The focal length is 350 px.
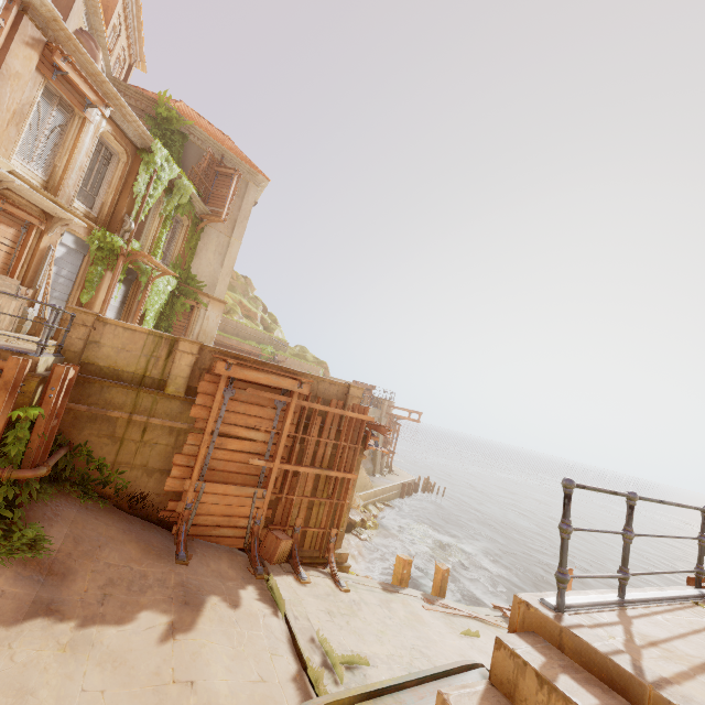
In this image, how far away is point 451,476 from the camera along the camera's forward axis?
62938 mm

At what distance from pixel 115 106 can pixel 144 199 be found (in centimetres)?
327

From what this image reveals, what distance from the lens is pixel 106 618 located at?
5.61 meters

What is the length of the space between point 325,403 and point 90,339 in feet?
20.8

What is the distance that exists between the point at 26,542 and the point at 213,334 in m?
15.9

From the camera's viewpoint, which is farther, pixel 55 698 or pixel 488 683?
pixel 55 698

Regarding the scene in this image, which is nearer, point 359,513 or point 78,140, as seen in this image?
point 78,140

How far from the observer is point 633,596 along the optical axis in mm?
3402

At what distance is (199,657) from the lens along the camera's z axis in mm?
5473

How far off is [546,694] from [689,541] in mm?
81239

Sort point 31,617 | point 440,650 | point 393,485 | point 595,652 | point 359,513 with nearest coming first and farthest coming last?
point 595,652
point 31,617
point 440,650
point 359,513
point 393,485

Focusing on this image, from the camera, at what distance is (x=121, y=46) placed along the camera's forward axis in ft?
61.8

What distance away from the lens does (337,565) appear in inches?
425

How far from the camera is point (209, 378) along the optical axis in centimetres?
938

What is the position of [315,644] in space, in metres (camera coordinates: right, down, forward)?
(-0.71, 5.62, 6.77)

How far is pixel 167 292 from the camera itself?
18672mm

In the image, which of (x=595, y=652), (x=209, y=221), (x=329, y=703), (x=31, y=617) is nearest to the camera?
(x=595, y=652)

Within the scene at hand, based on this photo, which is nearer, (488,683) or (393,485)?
(488,683)

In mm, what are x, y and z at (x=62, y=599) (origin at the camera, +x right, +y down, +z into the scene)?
(-4606, 3924, 5594)

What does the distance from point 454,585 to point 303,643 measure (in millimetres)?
15325

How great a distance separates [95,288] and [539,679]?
16969mm

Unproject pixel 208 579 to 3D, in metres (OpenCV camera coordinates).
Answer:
(-3.05, 4.83, 7.48)

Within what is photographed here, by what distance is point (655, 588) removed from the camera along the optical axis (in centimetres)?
394
